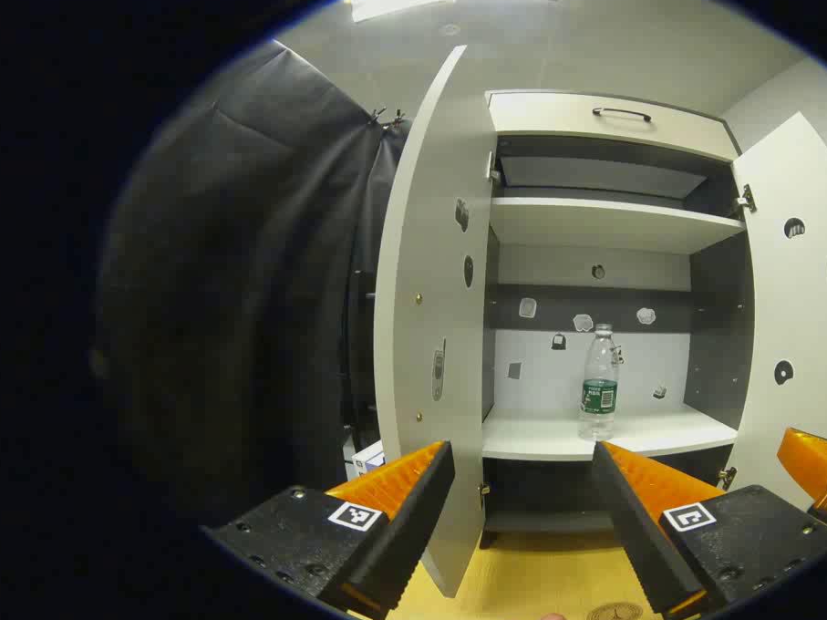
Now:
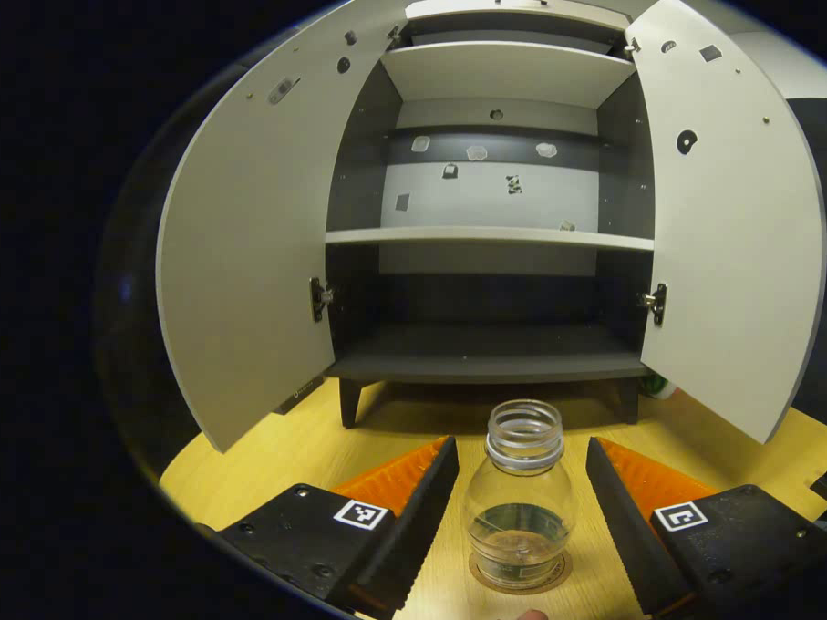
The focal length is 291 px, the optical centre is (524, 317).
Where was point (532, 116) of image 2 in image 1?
[631, 272]
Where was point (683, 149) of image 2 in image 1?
[779, 379]
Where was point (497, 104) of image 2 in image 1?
[597, 257]
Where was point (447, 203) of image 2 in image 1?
[556, 374]
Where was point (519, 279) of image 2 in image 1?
hidden
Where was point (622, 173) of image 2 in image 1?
[716, 352]
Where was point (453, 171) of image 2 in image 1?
[561, 342]
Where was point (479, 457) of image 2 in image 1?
[586, 581]
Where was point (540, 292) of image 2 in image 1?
hidden
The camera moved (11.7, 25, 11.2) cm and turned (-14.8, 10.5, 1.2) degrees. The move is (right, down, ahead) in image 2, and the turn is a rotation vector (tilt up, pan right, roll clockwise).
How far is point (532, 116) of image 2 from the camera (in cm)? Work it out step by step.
Same point in image 1: (631, 272)
Lens distortion: too large to triangulate
Depth ~ 53.7 cm
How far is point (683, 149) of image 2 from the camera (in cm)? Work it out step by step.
Same point in image 1: (779, 379)
Lens distortion: too large to triangulate
Depth ~ 27.5 cm
